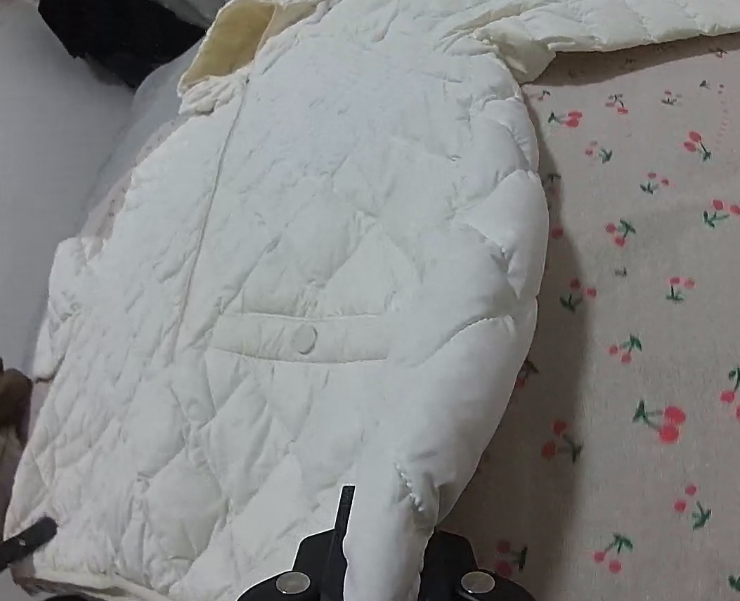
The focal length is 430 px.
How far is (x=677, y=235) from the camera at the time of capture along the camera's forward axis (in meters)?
0.14

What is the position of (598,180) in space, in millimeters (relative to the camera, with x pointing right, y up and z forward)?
(101, 59, 174)

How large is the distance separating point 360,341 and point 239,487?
9.3 cm

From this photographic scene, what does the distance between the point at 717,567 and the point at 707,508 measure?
0.065ft

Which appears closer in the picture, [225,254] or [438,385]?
[438,385]

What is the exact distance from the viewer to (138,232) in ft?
1.41

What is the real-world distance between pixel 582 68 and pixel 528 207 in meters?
0.15

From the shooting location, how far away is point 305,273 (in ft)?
0.74

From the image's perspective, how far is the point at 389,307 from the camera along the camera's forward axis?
18.3 cm

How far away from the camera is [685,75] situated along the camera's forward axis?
174mm

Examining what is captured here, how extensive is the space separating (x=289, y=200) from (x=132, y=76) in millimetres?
2429

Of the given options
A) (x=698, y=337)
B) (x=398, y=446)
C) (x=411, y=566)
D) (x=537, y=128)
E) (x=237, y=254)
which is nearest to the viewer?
(x=411, y=566)

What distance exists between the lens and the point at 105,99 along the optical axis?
77.47 inches

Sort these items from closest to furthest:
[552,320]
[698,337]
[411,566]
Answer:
[411,566]
[698,337]
[552,320]

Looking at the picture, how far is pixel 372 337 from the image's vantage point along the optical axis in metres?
0.18

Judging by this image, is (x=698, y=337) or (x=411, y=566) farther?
(x=698, y=337)

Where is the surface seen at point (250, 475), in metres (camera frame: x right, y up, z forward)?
(-0.058, -0.081, 0.190)

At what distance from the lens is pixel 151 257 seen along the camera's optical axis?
37.3cm

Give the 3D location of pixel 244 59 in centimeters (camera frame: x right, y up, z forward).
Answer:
(-17.5, 34.9, 53.4)

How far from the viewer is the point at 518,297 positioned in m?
0.12

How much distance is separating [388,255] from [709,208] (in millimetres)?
144

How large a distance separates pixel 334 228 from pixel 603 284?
0.444 feet

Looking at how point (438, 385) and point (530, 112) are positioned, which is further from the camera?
point (530, 112)
